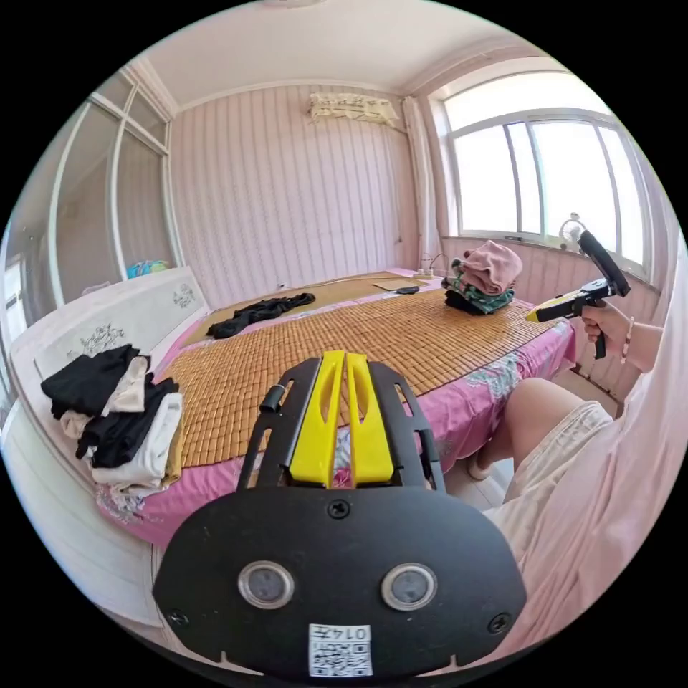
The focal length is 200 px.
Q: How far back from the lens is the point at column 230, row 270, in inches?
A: Somewhere near 87.2 in.
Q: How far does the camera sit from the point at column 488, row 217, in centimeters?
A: It's about 182.5 cm away.
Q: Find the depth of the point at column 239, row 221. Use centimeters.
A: The point at column 239, row 221 sits about 195.6 cm away.
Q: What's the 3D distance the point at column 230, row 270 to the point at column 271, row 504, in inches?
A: Somewhere around 112.0 in.
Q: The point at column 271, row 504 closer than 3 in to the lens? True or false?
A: true
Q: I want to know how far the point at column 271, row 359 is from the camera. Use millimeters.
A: Somewhere near 1005 mm.
